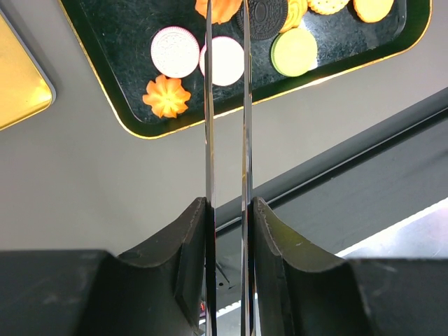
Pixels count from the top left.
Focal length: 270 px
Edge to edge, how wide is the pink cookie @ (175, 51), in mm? Approx. 45 millimetres
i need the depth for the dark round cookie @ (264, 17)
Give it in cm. Approx. 24.2 centimetres
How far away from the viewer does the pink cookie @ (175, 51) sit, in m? Approx. 0.252 metres
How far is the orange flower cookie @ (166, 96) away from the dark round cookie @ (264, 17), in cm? Approx. 11.6 centimetres
